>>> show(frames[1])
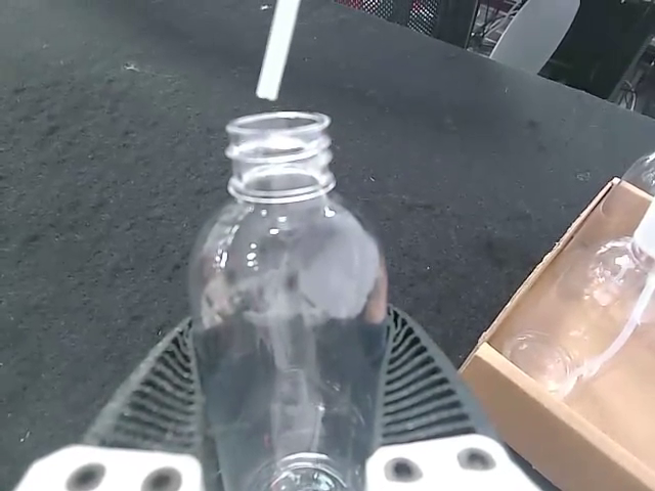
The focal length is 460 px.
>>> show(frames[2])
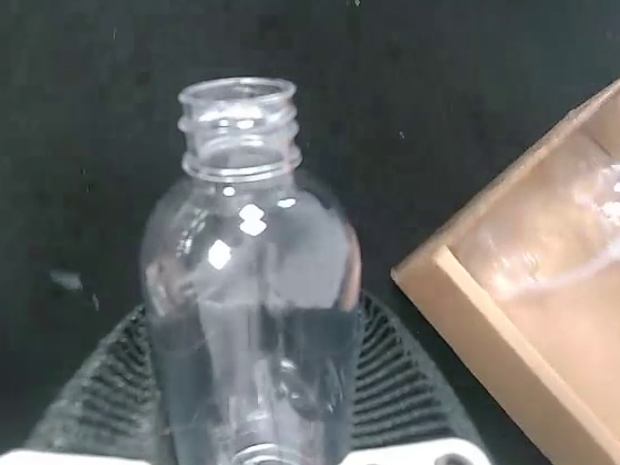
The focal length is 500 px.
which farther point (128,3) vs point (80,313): point (128,3)
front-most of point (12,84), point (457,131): point (12,84)
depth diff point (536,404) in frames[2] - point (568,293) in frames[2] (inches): -1.9
